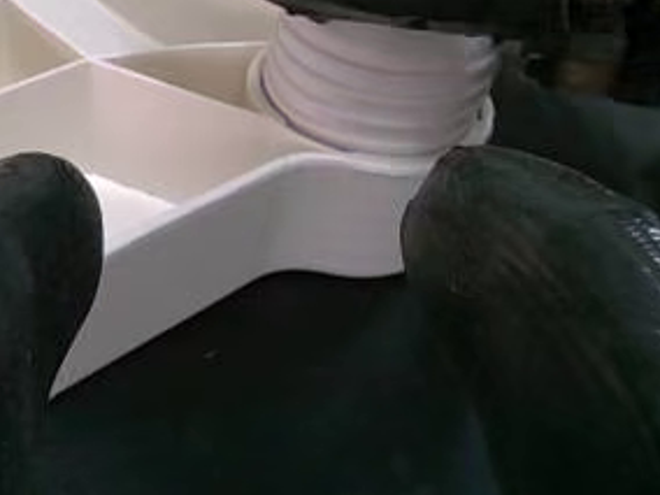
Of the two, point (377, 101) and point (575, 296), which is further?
point (377, 101)

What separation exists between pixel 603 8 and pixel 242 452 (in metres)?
0.096

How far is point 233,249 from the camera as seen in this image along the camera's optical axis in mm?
180

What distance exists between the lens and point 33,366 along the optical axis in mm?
76

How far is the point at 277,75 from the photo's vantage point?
188mm

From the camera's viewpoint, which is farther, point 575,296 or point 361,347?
point 361,347

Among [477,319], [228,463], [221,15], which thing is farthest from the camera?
[221,15]

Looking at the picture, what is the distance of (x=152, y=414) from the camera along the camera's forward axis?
17.0 cm

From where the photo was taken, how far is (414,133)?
0.185 metres

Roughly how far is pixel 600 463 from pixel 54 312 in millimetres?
47

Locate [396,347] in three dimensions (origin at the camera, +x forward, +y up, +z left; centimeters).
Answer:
(19.2, -1.9, -1.2)

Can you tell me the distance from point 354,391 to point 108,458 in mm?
48

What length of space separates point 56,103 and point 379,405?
3.38 inches

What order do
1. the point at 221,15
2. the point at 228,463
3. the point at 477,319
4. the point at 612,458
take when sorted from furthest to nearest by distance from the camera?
the point at 221,15 → the point at 228,463 → the point at 477,319 → the point at 612,458

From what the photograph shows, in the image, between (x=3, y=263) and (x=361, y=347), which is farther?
(x=361, y=347)

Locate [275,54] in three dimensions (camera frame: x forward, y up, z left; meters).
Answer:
(0.188, 0.039, 0.011)

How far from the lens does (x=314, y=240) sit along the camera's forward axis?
193 mm

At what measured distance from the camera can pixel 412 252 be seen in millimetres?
106

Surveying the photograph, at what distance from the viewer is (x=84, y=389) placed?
0.559ft

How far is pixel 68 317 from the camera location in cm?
9.1

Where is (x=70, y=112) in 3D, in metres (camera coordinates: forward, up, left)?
(0.187, 0.027, 0.053)

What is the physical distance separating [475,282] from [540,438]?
17mm

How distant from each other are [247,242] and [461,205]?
0.093 metres
